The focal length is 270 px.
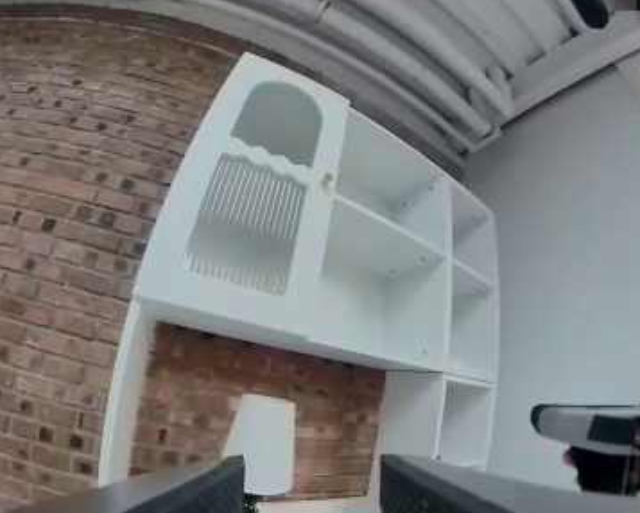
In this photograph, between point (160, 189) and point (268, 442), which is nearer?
point (268, 442)

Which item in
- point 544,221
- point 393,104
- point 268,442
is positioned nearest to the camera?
point 268,442

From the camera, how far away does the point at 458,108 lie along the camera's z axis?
1255mm

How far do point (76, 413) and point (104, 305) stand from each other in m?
0.29

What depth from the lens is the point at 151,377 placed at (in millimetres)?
566

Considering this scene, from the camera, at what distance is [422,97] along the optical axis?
4.479 ft

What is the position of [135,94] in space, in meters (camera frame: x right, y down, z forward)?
(-0.621, -0.600, 0.807)

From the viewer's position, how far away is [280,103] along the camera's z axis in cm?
62.4

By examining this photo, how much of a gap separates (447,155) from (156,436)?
1.95 m

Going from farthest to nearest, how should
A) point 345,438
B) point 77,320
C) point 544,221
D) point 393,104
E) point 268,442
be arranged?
1. point 393,104
2. point 544,221
3. point 345,438
4. point 77,320
5. point 268,442

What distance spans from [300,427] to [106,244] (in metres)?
0.76

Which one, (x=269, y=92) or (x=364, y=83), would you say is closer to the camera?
(x=269, y=92)

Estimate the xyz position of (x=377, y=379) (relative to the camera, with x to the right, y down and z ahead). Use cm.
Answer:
(20.6, 42.3, 87.0)

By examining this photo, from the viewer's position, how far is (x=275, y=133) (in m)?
0.58

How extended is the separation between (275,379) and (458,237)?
0.91m

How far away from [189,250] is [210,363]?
379 millimetres

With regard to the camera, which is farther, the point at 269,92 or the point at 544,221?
the point at 544,221

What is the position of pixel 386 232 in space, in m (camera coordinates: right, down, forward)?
(0.170, -0.065, 0.705)

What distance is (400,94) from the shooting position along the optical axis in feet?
4.20

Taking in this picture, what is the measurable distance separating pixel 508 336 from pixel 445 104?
3.806 feet

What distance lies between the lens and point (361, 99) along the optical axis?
4.476 ft

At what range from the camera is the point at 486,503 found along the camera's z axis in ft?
0.16

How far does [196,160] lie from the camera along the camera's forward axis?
18.68 inches
